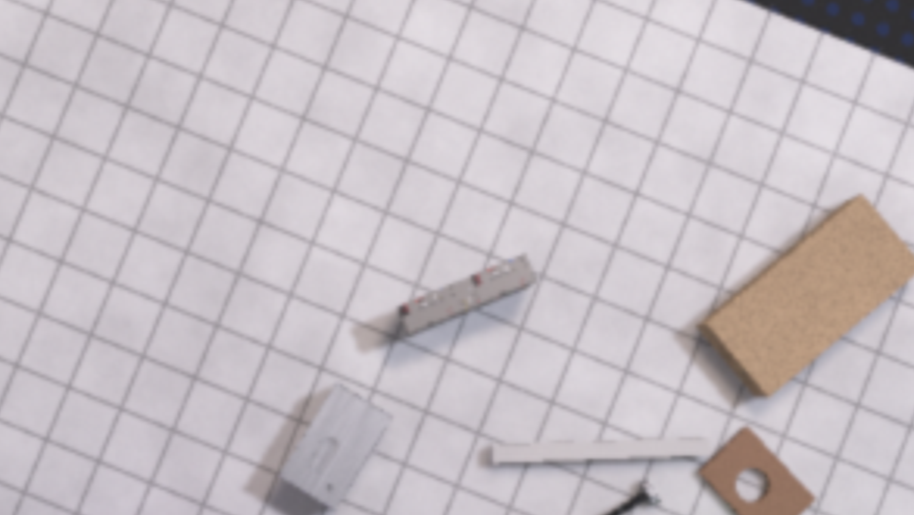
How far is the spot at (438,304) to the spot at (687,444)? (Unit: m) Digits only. 0.202
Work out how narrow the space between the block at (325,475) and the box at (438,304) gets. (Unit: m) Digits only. 0.053
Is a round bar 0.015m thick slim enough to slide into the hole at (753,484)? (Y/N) Y
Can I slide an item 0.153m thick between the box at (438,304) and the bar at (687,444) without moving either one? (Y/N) N
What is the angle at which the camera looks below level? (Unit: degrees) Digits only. 84
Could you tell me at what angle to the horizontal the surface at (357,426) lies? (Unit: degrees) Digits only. 0
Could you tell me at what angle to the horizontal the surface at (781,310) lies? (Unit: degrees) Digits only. 0
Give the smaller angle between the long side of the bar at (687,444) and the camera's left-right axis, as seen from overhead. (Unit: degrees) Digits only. 2
